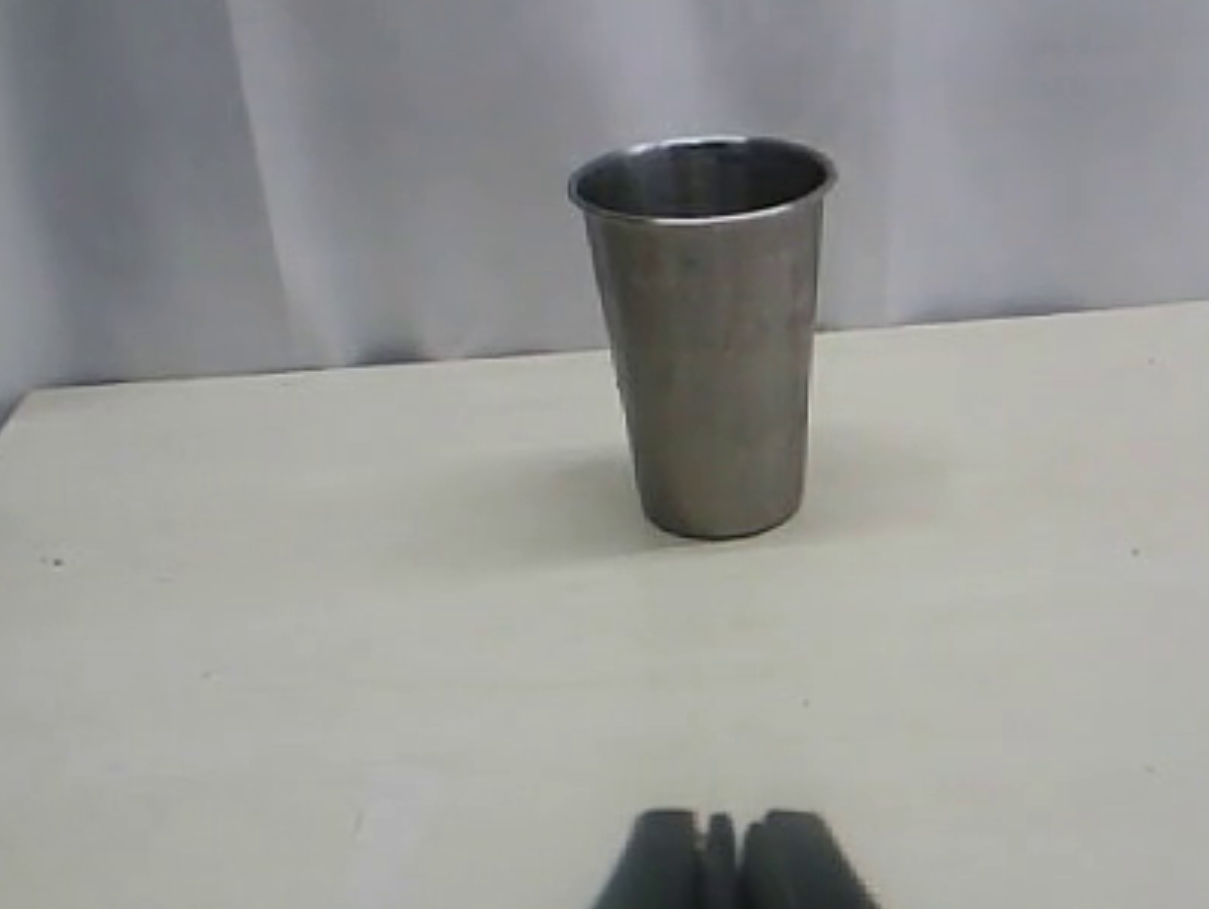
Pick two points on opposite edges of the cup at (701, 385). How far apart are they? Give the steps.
Physical span ≈ 14.1 cm
Edges: (701, 138), (701, 536)
Span in the image = 536 - 138 = 398 px
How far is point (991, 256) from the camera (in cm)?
67.2
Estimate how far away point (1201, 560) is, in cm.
49.9
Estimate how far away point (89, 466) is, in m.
0.598
